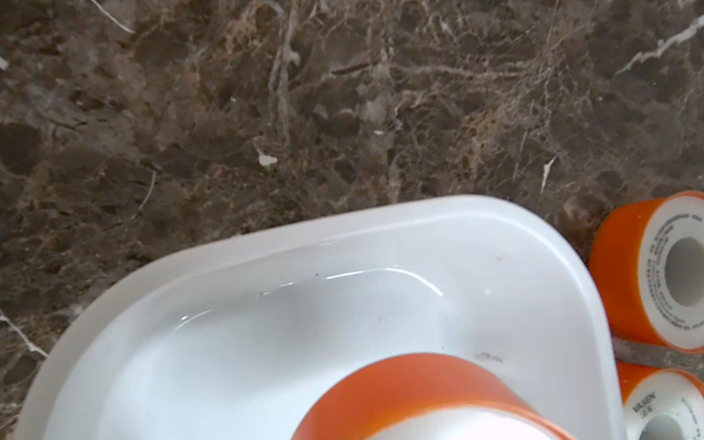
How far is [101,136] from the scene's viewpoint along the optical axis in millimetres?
152

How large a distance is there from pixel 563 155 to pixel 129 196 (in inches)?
7.83

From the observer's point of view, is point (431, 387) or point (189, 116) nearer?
point (431, 387)

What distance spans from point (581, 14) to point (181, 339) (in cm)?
23.9

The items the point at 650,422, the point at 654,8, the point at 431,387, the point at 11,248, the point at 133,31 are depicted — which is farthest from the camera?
the point at 654,8

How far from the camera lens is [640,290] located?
199 mm

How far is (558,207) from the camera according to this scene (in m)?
0.218

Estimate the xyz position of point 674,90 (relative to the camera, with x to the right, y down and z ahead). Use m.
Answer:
(0.175, -0.064, 0.251)

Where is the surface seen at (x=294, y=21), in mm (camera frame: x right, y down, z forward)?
(-24, -74, 181)

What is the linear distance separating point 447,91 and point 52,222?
16.7 centimetres

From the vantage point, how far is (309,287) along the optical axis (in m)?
0.164

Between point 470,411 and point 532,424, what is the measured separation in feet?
0.042

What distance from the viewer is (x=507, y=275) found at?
13.7 centimetres

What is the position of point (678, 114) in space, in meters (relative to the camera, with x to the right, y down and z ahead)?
(0.178, -0.052, 0.251)

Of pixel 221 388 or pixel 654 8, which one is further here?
pixel 654 8

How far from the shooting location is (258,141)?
0.560 feet

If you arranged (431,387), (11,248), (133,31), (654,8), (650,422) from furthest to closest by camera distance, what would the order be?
(654,8) > (650,422) > (133,31) > (11,248) > (431,387)

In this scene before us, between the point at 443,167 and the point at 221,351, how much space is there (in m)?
0.121

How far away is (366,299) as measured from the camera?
0.173 meters

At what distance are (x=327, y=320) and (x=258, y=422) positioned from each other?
45 millimetres

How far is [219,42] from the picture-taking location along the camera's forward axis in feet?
0.558

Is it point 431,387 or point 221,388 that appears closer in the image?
point 431,387

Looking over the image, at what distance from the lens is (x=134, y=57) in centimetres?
15.9
